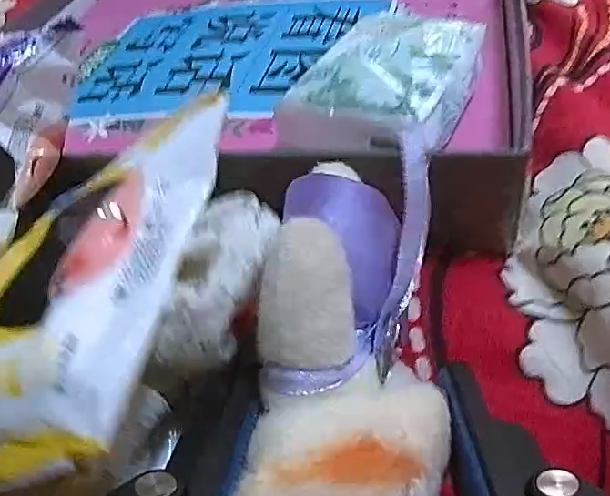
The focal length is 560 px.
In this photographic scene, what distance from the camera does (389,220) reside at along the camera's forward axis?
0.393 feet

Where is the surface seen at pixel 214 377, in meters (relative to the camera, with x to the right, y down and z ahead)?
(-0.019, 0.026, 0.111)

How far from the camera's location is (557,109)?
0.616 ft

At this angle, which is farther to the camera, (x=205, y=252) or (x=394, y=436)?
(x=205, y=252)

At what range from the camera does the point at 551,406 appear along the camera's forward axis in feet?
0.424

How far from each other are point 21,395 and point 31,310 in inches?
0.83

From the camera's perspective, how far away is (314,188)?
120mm

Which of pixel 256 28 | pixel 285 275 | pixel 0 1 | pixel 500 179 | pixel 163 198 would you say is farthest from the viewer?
pixel 0 1

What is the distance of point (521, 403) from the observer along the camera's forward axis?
132mm

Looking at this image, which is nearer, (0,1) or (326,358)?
(326,358)

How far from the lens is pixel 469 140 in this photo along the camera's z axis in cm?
18.8

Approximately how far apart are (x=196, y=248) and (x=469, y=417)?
0.217ft

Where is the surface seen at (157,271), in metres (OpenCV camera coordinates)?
(-0.030, 0.005, 0.112)

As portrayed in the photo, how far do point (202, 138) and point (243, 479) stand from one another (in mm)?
89

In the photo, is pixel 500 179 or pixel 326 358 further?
pixel 500 179

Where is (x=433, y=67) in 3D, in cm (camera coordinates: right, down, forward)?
(4.4, -6.3, 18.4)

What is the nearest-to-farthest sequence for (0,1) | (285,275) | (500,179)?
(285,275) < (500,179) < (0,1)

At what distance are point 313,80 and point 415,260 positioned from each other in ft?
0.297

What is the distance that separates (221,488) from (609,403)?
96 millimetres

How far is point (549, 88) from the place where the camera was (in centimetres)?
19.7

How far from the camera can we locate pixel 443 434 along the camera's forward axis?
93 mm

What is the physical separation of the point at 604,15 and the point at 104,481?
0.287m

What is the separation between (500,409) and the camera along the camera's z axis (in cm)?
13.3
